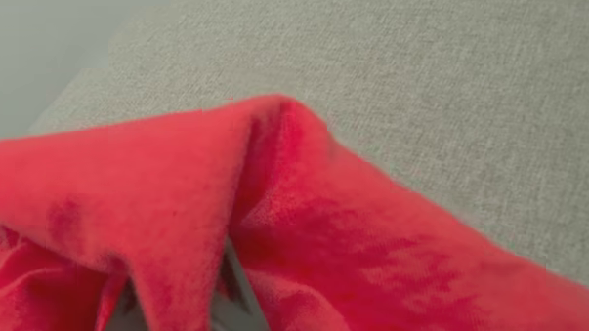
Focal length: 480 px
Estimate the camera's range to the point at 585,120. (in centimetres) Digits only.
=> 22.4
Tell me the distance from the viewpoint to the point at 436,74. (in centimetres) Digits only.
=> 25.8
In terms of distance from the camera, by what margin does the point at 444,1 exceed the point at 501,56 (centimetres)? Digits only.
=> 3.9
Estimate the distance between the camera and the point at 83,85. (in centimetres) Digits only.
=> 36.6
